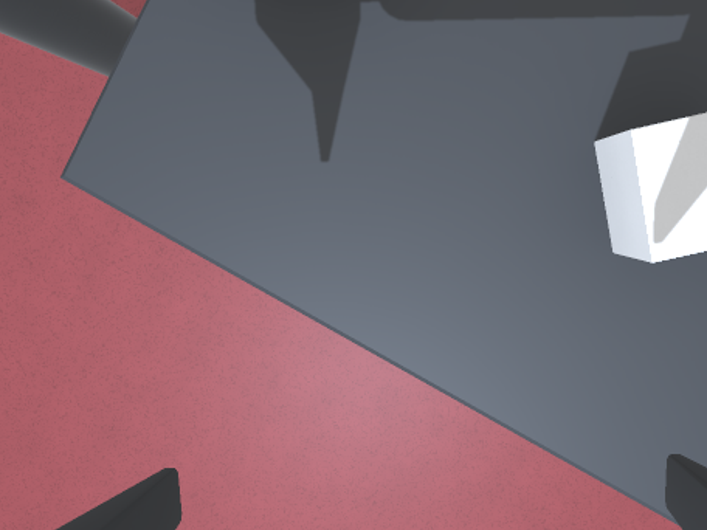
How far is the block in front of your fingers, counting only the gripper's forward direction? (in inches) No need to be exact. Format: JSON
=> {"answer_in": 3}
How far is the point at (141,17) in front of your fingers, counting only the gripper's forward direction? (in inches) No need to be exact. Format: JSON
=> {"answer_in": 4}
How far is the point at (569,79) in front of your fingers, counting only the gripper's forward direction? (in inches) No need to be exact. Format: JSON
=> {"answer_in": 4}
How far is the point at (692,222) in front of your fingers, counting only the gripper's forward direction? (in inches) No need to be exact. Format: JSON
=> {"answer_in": 3}
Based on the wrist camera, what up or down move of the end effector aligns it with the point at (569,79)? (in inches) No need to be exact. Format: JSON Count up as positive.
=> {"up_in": 4}
